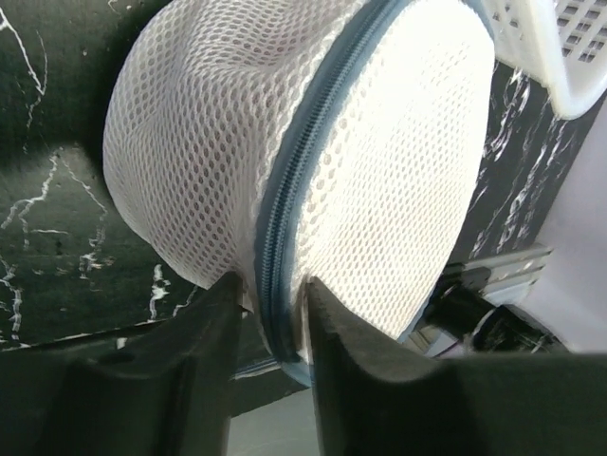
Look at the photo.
camera to the spot at pixel (318, 304) distance pls
I need it in metres. Answer: I'd say 0.110 metres.
Out of the spot at pixel (56, 227) and the spot at pixel (593, 172), which is closer in? Answer: The spot at pixel (56, 227), it seems.
I want to know how far the spot at pixel (194, 395) is from the camera. I need it in metres. Answer: The depth is 0.064 metres.
Length of the straight line joining the spot at pixel (318, 304) and the spot at pixel (194, 395) in metres? Answer: Around 0.051 metres, point to point.
